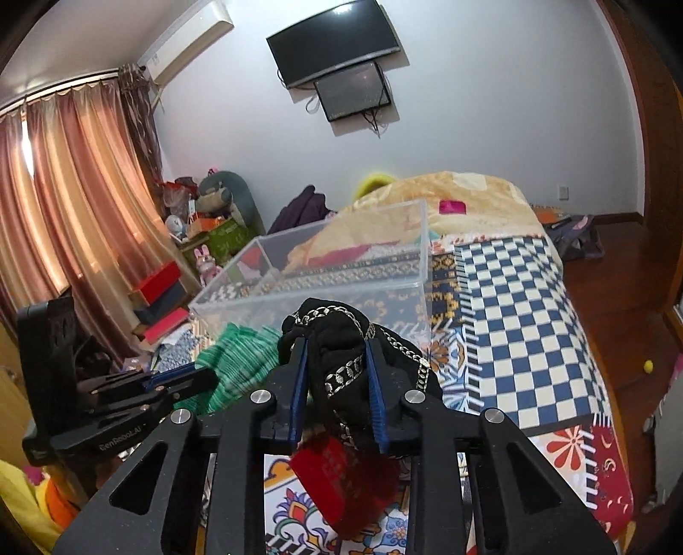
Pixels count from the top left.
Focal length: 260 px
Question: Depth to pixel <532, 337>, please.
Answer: 0.17 metres

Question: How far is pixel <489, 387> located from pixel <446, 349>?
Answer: 0.05 metres

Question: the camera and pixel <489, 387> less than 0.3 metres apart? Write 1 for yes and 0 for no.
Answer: 1

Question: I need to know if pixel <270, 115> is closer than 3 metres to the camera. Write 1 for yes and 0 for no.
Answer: 1

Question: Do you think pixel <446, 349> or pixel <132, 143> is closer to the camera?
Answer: pixel <446, 349>

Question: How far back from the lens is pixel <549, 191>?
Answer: 1.20 metres

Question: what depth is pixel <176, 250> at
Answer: 1.70 metres

